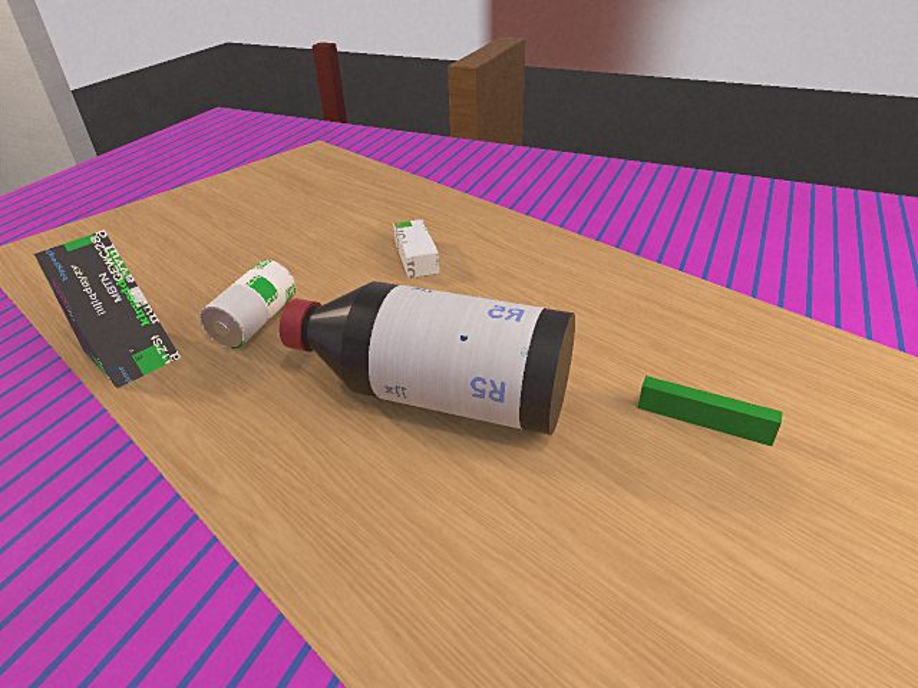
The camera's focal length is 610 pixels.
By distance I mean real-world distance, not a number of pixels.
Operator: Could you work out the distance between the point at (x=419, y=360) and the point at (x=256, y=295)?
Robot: 14.9 cm.
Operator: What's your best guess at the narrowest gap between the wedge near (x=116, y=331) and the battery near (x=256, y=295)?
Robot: 2.1 cm.
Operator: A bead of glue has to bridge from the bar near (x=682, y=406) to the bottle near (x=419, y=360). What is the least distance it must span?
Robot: 4.0 cm.
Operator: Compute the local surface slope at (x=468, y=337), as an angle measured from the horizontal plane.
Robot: 33 deg.
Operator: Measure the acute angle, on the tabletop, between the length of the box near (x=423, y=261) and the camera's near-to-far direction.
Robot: 13 deg.
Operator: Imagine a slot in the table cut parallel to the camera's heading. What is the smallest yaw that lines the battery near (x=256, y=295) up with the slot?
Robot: 21 deg.
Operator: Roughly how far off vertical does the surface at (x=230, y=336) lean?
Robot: 4 deg.
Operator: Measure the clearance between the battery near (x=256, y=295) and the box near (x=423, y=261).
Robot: 8.2 cm.
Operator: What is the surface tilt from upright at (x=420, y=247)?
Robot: 89 deg.
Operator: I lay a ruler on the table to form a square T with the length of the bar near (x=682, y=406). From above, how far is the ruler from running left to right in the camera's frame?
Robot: 62 deg.
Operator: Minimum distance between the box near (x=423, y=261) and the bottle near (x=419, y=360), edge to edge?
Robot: 8.6 cm.
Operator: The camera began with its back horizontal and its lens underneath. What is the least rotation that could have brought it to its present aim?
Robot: 52 deg.
